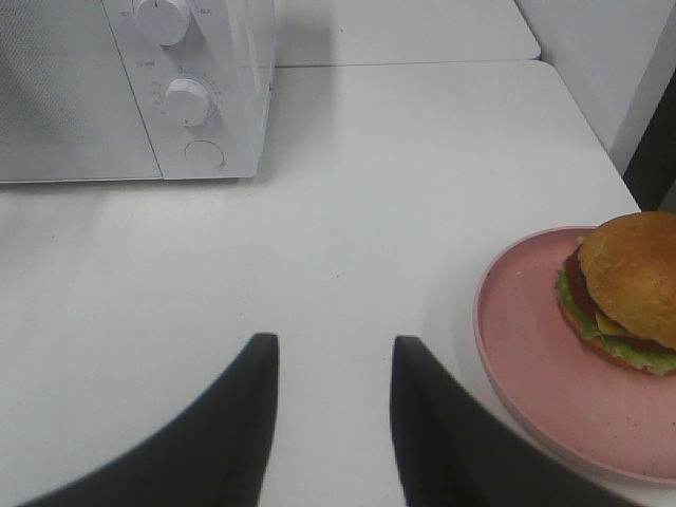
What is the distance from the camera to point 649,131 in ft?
1.578

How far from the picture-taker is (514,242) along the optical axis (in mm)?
390

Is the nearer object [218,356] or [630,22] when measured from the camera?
[218,356]

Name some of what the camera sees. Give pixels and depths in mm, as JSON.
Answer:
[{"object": "microwave", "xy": [128, 95], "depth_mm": 405}, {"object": "burger", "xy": [623, 290], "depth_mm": 309}, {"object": "pink plate", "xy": [539, 370], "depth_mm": 347}]

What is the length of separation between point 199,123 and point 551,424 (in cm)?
32.2

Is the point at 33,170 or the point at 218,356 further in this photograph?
the point at 33,170

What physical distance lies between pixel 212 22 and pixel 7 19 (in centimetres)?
13.8

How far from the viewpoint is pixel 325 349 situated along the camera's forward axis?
0.367m

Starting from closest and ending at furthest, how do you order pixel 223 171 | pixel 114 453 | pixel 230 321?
pixel 114 453
pixel 230 321
pixel 223 171

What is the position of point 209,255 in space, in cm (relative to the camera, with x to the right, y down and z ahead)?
(-10.4, 1.6, 42.7)

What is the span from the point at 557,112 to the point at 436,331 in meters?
0.297

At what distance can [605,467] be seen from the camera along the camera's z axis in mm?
268

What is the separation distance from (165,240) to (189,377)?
133mm

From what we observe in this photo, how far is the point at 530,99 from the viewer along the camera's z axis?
22.00 inches

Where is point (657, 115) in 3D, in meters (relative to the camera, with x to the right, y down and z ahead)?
(0.279, -0.105, 0.467)

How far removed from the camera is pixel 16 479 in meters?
0.306

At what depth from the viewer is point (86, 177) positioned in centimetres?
46.4

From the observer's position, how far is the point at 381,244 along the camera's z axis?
43.1 centimetres
